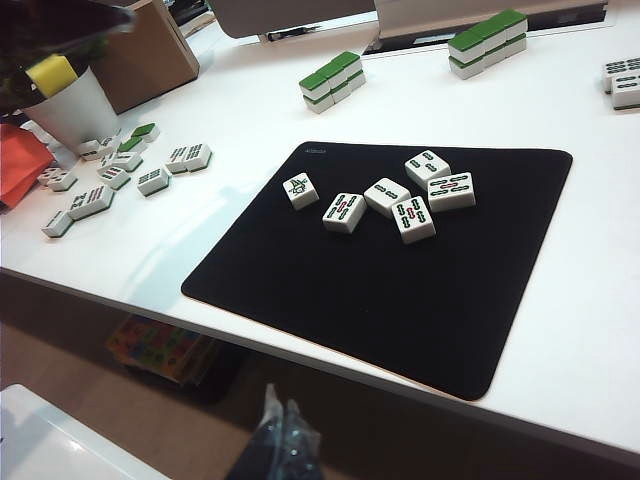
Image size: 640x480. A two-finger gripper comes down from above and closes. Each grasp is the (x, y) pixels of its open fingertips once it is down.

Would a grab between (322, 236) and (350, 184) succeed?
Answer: No

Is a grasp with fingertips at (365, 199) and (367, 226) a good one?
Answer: Yes

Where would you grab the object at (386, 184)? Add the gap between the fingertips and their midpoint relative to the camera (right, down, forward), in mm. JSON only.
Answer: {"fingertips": [[309, 236], [375, 227]], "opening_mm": 79, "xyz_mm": [18, -7, 504]}

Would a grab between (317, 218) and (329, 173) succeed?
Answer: No

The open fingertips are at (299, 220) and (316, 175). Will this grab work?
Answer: Yes

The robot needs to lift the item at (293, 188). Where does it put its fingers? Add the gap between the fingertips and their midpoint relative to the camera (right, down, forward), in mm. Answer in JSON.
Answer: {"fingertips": [[284, 206], [322, 187]], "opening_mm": 53, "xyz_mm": [-28, -52, 574]}

